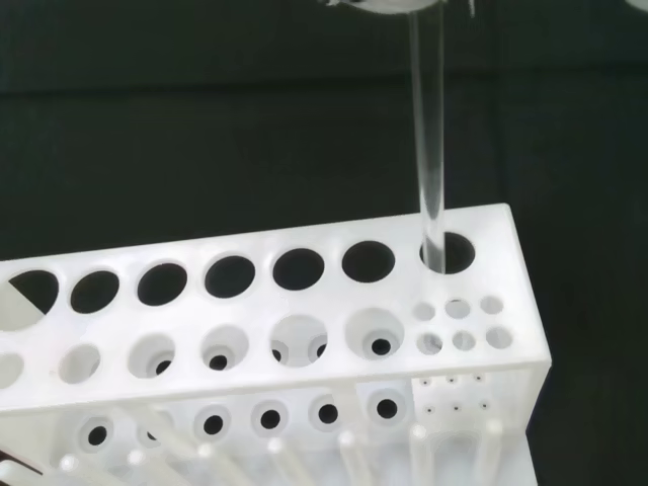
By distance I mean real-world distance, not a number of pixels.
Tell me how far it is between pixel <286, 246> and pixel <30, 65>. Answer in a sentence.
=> The direct distance between pixel <286, 246> and pixel <30, 65> works out to 34.9 cm.
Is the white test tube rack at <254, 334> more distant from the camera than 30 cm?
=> no
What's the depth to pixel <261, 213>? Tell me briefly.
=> The depth of pixel <261, 213> is 38.2 cm.
